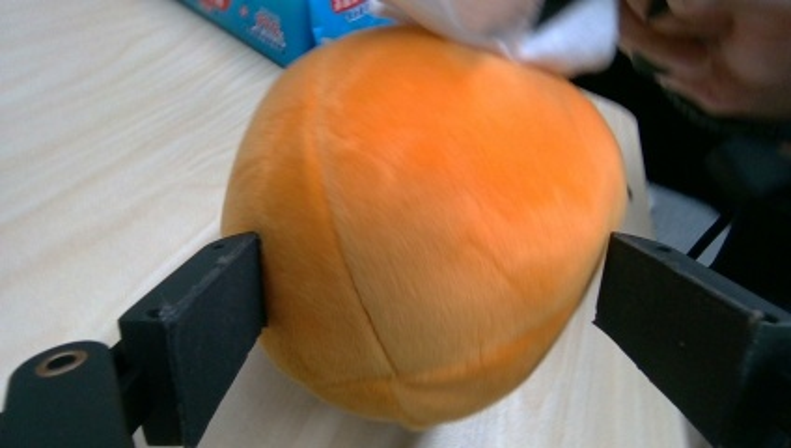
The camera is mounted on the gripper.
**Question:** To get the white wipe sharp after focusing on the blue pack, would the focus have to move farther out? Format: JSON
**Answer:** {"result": "no"}

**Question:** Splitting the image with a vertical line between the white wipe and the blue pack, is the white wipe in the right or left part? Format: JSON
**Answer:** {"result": "right"}

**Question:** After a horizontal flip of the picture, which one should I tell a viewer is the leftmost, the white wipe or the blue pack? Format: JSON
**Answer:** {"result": "the white wipe"}

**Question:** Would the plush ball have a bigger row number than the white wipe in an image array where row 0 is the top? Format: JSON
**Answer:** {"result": "yes"}

